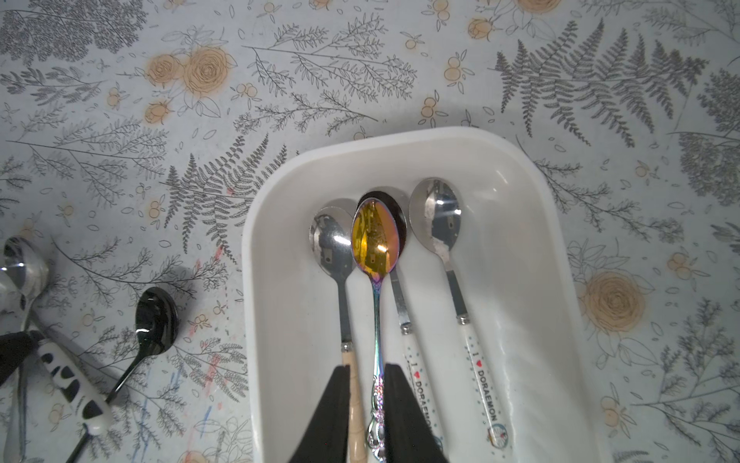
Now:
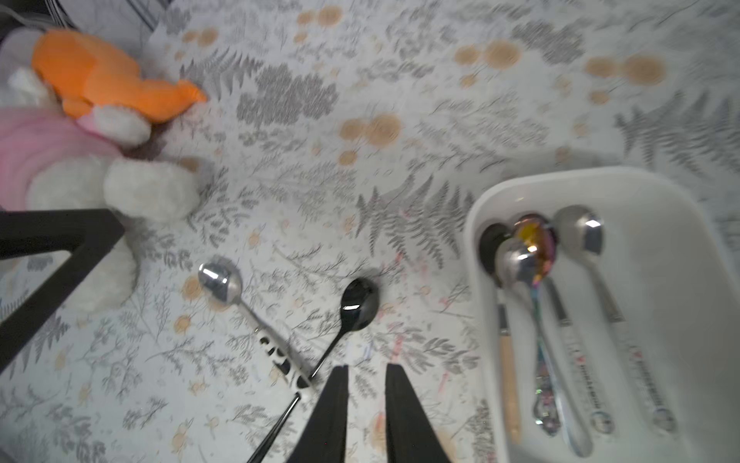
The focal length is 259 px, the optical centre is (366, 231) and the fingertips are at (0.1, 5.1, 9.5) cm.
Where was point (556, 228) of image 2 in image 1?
[405, 208]
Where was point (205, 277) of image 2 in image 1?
out of view
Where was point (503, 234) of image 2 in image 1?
[332, 218]
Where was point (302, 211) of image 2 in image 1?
[93, 192]
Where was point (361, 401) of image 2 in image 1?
[166, 440]
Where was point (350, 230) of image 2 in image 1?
[157, 218]
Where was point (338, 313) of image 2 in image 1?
[136, 332]
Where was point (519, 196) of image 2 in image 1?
[348, 169]
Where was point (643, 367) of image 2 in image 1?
[483, 377]
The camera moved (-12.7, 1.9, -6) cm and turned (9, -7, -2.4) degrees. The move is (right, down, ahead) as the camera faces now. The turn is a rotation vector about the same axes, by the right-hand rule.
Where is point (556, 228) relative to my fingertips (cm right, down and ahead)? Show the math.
In image 1: (405, 208)
Lens distortion: small
With the camera's turn undone = (405, 208) rotated by (-9, 7, 2.4) degrees = (438, 251)
Shift in x = 438 - 556 = -118 px
Pixels from centre = 438 - 366 = 72 px
Depth = (focal length * move right - pixels from centre * move ahead) / shift = (259 * (-12.7) - 72 * (-6)) / (-118) = (-3289.3 - (-432)) / (-118) = -2857.3 / (-118) = 24.2 cm
Right of the camera = (x - centre x) * depth / focal length = (556 - 366) * 24.2 / 259 = 17.8 cm
Down from the camera = (y - centre y) * depth / focal length = (228 - 231) * 24.2 / 259 = -0.3 cm
Offset = (right, down, depth) - fingertips = (17.8, -0.3, 24.2) - (0.1, 5.1, 9.5) = (17.7, -5.4, 14.7) cm
Is that point where the fingertips would close? no
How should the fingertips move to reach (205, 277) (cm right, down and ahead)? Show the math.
In image 1: out of view, so can't triangulate
Depth ~ 29.0 cm
Right of the camera ~ -18.0 cm
Down from the camera ~ 4.8 cm
Offset = (right, down, depth) - fingertips = (-18.0, 4.8, 29.0) - (0.1, 5.1, 9.5) = (-18.1, -0.3, 19.5) cm
Is that point where the fingertips would close? no
